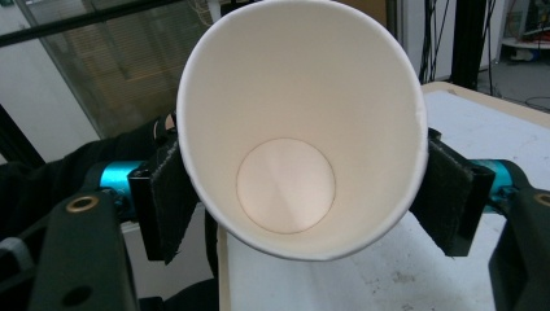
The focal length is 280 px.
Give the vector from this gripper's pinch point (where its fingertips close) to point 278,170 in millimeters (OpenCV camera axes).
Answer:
(-7, 2, 39)

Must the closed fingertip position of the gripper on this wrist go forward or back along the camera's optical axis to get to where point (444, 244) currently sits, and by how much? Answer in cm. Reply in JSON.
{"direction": "back", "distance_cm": 3.0}

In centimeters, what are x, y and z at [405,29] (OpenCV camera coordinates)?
(83.8, -81.0, 180.1)

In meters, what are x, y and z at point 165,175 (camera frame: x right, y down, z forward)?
(-0.031, 0.006, 0.081)

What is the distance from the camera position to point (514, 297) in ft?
0.209

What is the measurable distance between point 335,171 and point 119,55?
89.42 inches

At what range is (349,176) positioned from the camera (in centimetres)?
12.5

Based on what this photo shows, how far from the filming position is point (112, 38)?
6.288 feet

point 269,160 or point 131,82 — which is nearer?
point 269,160

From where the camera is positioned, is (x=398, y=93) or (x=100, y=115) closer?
(x=398, y=93)

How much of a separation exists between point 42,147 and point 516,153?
2.745 m

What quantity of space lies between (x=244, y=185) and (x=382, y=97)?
0.263 ft

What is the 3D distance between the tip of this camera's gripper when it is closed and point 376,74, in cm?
4.6

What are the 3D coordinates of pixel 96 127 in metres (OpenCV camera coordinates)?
(-1.387, -0.214, 2.180)

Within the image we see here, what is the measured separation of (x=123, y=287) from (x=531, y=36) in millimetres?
3485

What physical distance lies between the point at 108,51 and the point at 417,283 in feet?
7.501

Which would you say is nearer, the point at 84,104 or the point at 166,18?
the point at 166,18

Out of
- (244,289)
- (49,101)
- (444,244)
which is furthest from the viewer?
(49,101)

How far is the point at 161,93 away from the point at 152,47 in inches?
13.43

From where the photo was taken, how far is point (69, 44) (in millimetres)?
1884

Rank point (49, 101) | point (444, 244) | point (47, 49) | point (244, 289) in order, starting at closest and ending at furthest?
1. point (444, 244)
2. point (244, 289)
3. point (47, 49)
4. point (49, 101)

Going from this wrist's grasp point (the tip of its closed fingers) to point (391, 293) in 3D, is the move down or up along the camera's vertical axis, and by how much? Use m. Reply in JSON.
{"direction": "down", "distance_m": 0.126}

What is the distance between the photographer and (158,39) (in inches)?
78.28

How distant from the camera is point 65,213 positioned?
0.207 ft

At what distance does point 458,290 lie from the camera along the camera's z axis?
25.5 cm

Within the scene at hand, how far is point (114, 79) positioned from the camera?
204.7 centimetres

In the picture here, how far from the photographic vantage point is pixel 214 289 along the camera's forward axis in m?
0.419
